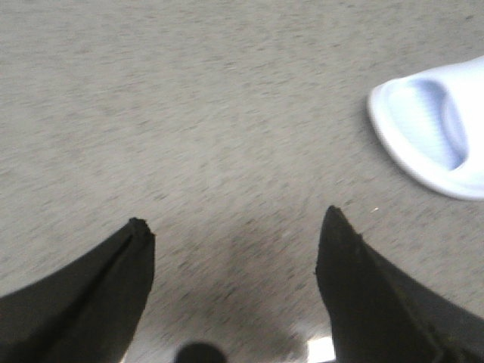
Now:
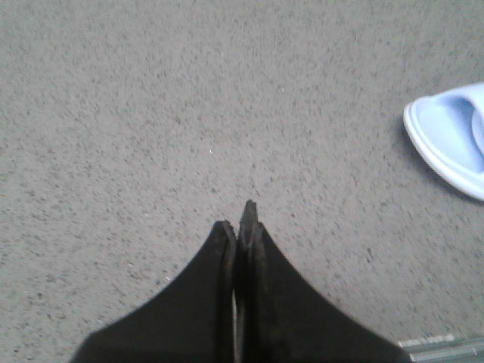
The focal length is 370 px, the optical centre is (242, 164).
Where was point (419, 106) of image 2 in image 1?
[386, 91]
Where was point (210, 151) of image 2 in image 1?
[148, 151]
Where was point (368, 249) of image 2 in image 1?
hidden
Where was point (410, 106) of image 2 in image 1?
[376, 91]
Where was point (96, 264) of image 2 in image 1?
hidden
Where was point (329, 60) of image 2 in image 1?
[285, 29]
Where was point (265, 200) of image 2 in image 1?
[215, 209]
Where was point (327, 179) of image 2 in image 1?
[286, 180]
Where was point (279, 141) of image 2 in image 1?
[230, 135]
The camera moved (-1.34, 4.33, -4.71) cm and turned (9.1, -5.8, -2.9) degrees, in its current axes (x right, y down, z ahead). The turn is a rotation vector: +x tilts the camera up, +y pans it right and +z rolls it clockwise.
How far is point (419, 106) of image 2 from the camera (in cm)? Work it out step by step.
Match in image 1: (386, 91)
Lens distortion: small
Corrected for the turn = (386, 91) rotated by (-9.1, 5.8, 2.9) degrees = (430, 157)
Shift in y = 157 - 106 = 51 px
Pixels from centre = 157 - 164 = -7 px
Depth = (focal length × move down - pixels from centre × move ahead) / shift = (370 × 4.33 - (-7) × (-4.71)) / 51 = (1602.1 - 32.97) / 51 = 1569.13 / 51 = 30.8 cm
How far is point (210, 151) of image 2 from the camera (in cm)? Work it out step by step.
Match in image 1: (148, 151)
Lens distortion: small
Corrected for the turn = (148, 151) rotated by (-9.1, 5.8, 2.9) degrees = (186, 206)
Shift in y = 206 - 151 = 55 px
Pixels from centre = 206 - 164 = 42 px
Depth = (focal length × move down - pixels from centre × move ahead) / shift = (370 × 4.33 - 42 × (-4.71)) / 55 = (1602.1 - (-197.82)) / 55 = 1799.92 / 55 = 32.7 cm
